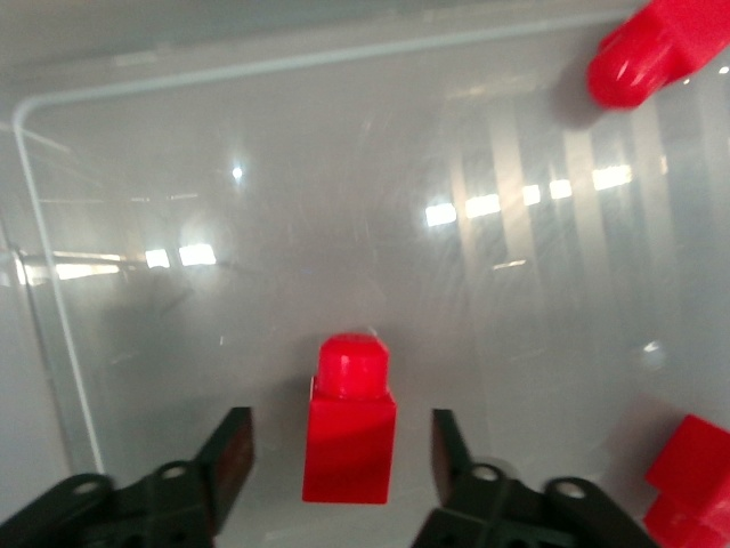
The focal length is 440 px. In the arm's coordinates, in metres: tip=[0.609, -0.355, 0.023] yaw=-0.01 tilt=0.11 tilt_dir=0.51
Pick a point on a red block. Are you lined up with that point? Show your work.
Red block: at (350, 433)
Going straight down, the gripper lands at: (340, 446)
Gap right in the picture ≈ 0.004 m
Gap up in the picture ≈ 0.009 m
Picture right, in the arm's axes = (cos(yaw), sin(yaw)) = (cos(-0.01), sin(-0.01)) = (1.000, -0.010)
Picture up, in the arm's axes = (-sin(yaw), cos(yaw)) = (0.010, 1.000)
Move = gap right * picture right + gap up * picture up = 0.004 * (1.000, -0.010) + 0.009 * (0.010, 1.000) = (0.004, 0.009) m
New position = tip + move = (0.609, -0.355) + (0.004, 0.009) = (0.613, -0.346) m
Distance to move = sqrt(0.004^2 + 0.009^2) = 0.010 m
Lined up (within 0.02 m)? 0.010 < 0.02, so yes
